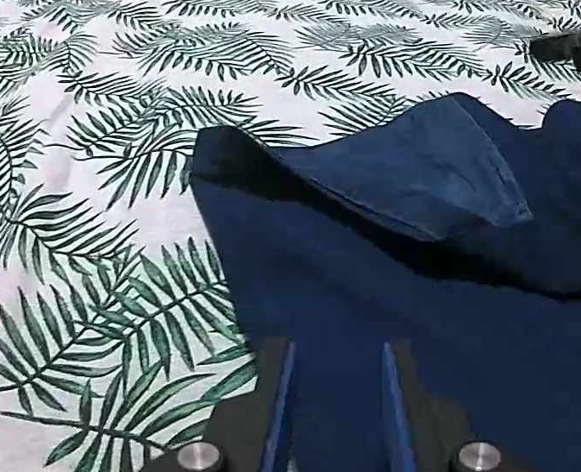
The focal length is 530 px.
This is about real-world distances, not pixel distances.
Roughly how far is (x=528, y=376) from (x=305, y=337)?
90 millimetres

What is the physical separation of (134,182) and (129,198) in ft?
0.06

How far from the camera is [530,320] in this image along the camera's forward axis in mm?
211

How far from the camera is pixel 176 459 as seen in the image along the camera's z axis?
0.08 metres

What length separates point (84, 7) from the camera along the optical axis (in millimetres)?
630

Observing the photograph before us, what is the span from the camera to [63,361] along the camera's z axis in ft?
0.74

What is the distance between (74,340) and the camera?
23.4cm

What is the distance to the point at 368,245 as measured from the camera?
0.24 m

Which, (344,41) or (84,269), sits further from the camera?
(344,41)

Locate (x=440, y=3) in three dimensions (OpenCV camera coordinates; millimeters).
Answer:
(218, -348, 717)

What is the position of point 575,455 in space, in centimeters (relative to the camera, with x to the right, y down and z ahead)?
(10.0, 8.0, 15.9)

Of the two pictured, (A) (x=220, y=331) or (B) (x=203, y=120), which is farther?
(B) (x=203, y=120)

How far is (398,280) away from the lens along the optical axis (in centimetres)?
22.8

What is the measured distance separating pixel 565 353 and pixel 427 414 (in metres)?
0.14

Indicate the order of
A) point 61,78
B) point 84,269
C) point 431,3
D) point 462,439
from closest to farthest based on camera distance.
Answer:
point 462,439 → point 84,269 → point 61,78 → point 431,3

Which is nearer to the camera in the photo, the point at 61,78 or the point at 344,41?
the point at 61,78

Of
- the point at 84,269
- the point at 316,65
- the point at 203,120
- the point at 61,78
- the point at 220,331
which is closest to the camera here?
the point at 220,331

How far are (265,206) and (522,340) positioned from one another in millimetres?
142

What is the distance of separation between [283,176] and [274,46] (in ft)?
1.00

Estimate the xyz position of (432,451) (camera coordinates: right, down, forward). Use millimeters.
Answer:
(22, 35, 79)

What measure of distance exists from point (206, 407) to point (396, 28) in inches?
21.26

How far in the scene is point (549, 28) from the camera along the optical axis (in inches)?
26.04

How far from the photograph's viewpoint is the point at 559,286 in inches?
8.73
